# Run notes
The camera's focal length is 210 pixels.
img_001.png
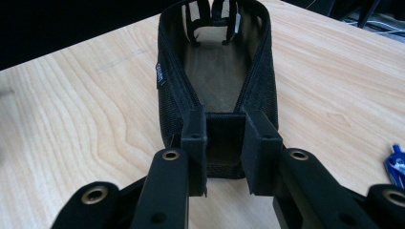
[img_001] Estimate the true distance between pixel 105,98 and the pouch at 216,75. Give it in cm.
12.2 cm.

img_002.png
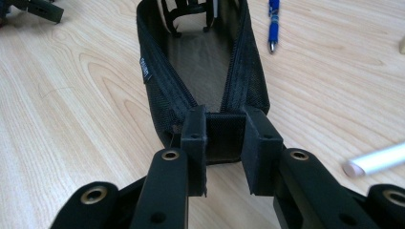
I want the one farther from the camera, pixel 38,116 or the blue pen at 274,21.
The blue pen at 274,21.

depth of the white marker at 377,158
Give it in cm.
14.3 cm.

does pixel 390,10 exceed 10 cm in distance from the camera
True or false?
True.

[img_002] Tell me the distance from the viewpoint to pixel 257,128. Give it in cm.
8.1 cm.

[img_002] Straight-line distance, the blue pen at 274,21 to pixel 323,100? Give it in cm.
13.2 cm.

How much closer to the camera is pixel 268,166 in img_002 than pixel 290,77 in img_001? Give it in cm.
15.9 cm.

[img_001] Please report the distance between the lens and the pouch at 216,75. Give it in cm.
23.1 cm.

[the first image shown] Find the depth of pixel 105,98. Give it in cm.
22.0 cm.

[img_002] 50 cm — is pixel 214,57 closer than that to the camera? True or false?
True.

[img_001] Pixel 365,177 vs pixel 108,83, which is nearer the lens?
Pixel 365,177.

